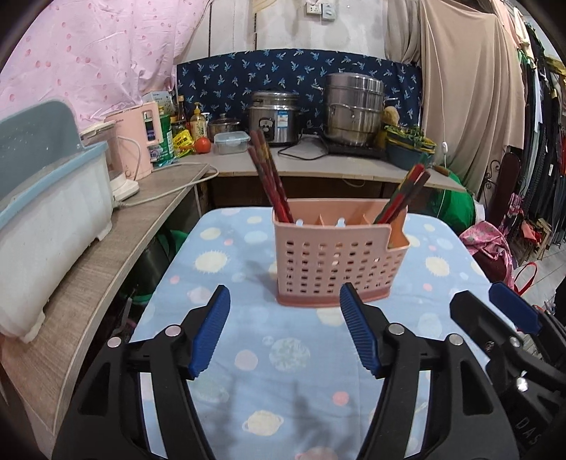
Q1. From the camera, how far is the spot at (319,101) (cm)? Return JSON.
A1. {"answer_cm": 106.9}

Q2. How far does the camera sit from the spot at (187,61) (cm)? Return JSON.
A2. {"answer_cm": 94.8}

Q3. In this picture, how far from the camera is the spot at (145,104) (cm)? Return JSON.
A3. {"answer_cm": 51.1}

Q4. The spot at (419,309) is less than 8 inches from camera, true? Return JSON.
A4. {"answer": false}

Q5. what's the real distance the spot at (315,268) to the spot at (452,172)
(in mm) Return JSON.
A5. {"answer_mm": 1486}

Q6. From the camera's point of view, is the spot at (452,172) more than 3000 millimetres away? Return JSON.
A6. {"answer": false}

